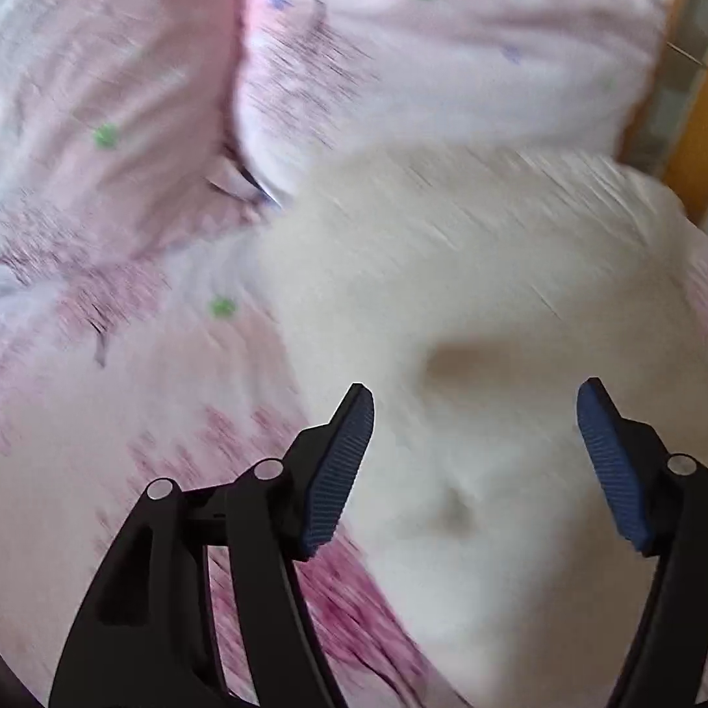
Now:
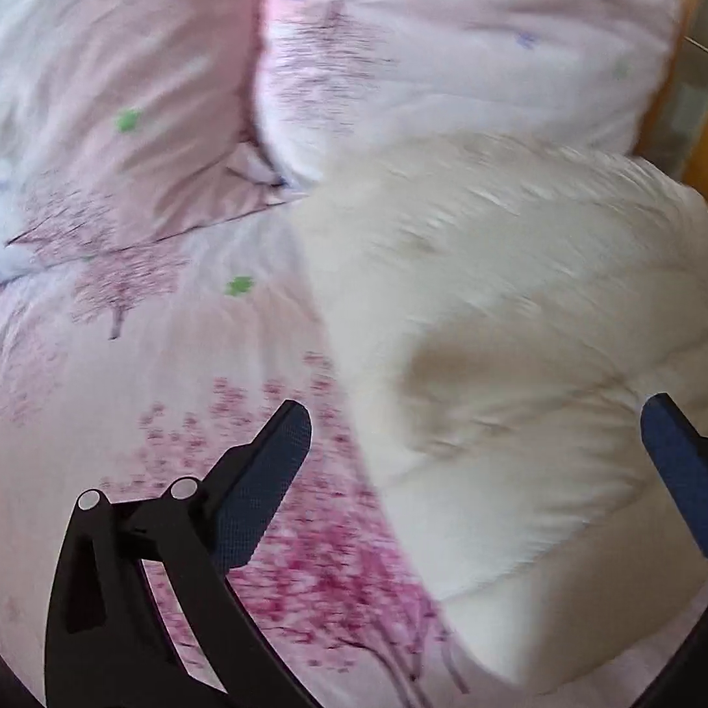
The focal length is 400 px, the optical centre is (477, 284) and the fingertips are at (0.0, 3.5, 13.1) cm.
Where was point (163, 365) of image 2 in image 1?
[151, 392]
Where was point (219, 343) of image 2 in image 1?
[206, 369]
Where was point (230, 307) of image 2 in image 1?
[215, 331]
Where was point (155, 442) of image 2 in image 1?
[148, 473]
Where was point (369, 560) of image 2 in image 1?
[366, 585]
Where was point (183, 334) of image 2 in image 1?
[169, 359]
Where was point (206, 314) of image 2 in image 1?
[192, 338]
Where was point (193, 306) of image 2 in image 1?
[178, 330]
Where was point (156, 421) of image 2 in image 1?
[148, 451]
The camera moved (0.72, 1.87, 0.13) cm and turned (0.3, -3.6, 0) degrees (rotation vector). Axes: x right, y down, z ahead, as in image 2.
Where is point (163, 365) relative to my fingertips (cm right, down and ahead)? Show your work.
In image 1: (151, 392)
Lens distortion: too large to triangulate
Depth ≈ 20.1 cm
Right of the camera ≈ -21.0 cm
Down from the camera ≈ 5.4 cm
From the fingertips = (right, down, depth) - fingertips = (-21.0, 5.4, 20.1) - (0.0, 3.5, 13.1) = (-21.0, 1.9, 7.0) cm
If I closed now, would that point be between the fingertips? no
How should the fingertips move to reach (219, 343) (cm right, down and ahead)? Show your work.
In image 1: (206, 369)
Lens distortion: too large to triangulate
Depth ≈ 23.2 cm
Right of the camera ≈ -17.8 cm
Down from the camera ≈ 4.1 cm
From the fingertips = (right, down, depth) - fingertips = (-17.8, 4.1, 23.2) - (0.0, 3.5, 13.1) = (-17.8, 0.6, 10.1) cm
If I closed now, would that point be between the fingertips? no
